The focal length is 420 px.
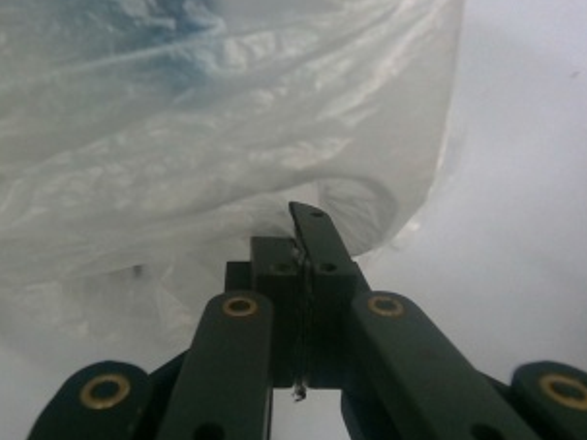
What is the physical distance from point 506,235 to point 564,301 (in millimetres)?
29

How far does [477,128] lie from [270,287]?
0.16 metres

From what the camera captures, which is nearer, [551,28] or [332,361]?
[332,361]

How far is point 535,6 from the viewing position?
255mm

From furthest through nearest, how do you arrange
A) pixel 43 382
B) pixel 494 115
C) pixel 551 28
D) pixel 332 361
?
1. pixel 551 28
2. pixel 494 115
3. pixel 43 382
4. pixel 332 361

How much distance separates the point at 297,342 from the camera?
0.08 meters

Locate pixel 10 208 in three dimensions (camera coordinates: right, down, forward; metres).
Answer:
(-0.112, -0.005, 0.155)

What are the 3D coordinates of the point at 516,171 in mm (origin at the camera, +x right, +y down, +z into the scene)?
(92, -20, 186)

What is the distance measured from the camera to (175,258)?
0.497 ft

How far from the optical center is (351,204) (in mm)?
167

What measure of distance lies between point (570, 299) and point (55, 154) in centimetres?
20.3

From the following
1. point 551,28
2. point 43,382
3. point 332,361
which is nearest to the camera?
point 332,361

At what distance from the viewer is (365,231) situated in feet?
0.54

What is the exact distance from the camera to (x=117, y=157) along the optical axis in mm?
171

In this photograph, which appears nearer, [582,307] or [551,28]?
[582,307]

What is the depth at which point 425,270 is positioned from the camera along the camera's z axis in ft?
0.52

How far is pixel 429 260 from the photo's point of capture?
0.528 feet

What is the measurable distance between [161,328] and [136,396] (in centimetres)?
8.2

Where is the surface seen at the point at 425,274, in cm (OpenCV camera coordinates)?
(4.7, 2.0, 15.8)

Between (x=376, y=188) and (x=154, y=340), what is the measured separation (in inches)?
4.00

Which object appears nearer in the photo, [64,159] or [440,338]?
[440,338]

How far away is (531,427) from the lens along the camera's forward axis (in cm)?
5.7

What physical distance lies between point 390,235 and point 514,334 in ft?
0.17
